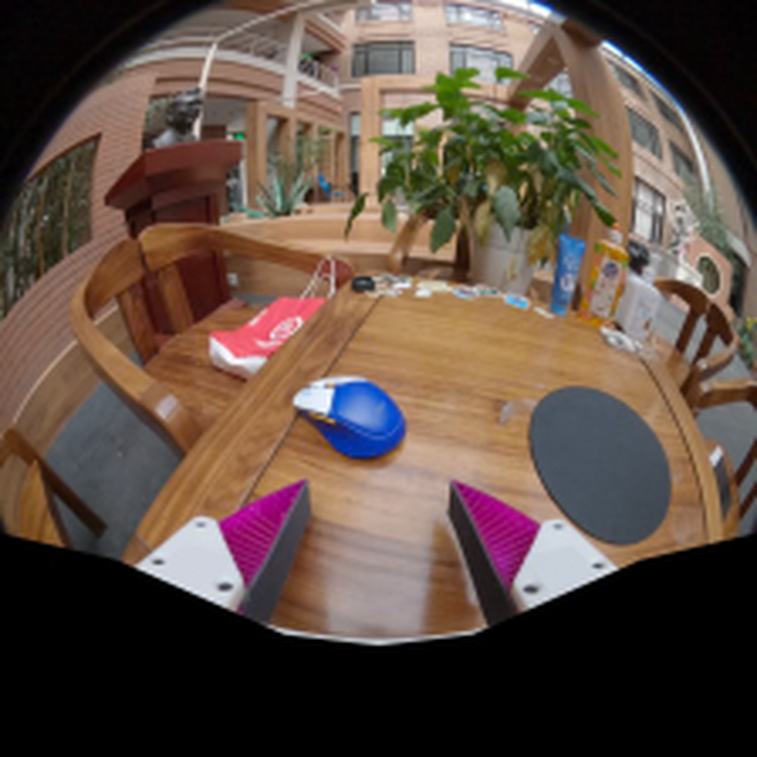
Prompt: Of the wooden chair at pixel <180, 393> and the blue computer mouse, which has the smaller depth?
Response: blue computer mouse

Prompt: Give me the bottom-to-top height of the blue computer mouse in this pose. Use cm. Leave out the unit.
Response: 3.7

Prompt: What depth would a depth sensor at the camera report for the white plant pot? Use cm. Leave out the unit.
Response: 85.7

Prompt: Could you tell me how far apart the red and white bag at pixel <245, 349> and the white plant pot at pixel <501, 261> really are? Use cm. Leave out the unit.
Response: 80.5

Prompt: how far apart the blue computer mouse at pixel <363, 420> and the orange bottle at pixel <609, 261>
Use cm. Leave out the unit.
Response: 53.8

